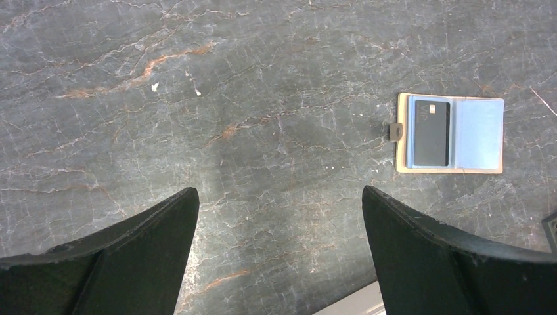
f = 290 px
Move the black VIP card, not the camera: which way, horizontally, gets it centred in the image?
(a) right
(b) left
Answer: b
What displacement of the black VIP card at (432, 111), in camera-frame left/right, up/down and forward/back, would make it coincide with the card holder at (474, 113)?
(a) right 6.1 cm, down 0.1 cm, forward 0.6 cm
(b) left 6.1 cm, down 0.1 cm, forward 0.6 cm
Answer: a
